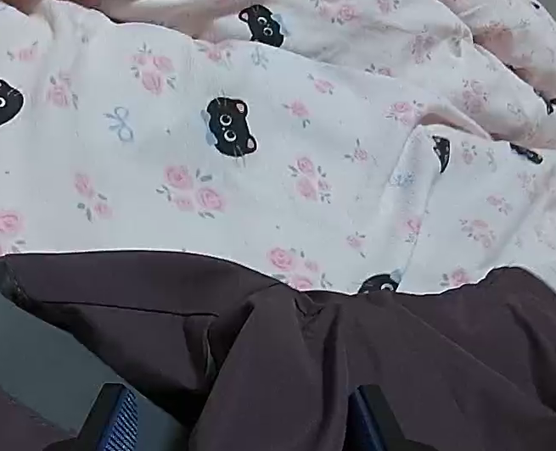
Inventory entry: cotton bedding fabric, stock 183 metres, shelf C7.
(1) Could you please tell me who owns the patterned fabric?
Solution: I'm afraid the photo can't show who owns it.
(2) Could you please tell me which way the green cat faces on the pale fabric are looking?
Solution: The cat faces are black, not green.
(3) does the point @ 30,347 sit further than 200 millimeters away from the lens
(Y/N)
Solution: N
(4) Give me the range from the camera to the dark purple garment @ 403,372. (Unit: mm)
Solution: around 144 millimeters
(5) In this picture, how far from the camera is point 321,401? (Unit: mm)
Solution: around 120 millimeters
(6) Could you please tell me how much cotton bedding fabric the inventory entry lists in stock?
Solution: The entry lists 183 metres in stock.
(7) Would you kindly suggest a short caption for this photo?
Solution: Dark cloth beside a printed fabric
